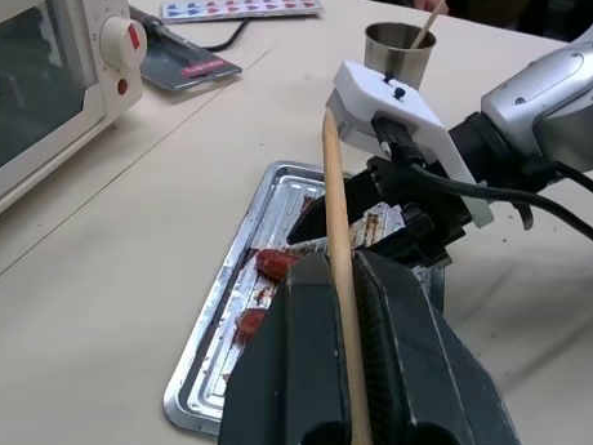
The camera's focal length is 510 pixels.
### Find the depth of the surface at x=387, y=387.
(A) 2.5 inches
(B) 1.2 inches
(A)

### What's the distance from my viewpoint to the surface at x=4, y=364?
(A) 32.6 inches
(B) 57.3 inches
(C) 18.6 inches
(D) 10.6 inches
(D)

### Any idea how far the surface at x=387, y=387 is from the surface at x=4, y=364?
(A) 20.1 inches
(B) 3.0 inches
(C) 5.6 inches
(D) 10.6 inches
(D)

### The surface at x=516, y=164 from the surface at x=74, y=45, distance?
(A) 5.8 inches
(B) 11.8 inches
(B)

### Does the surface at x=557, y=413 or the surface at x=74, y=45 sit farther from the camera?
(A) the surface at x=74, y=45
(B) the surface at x=557, y=413
(A)

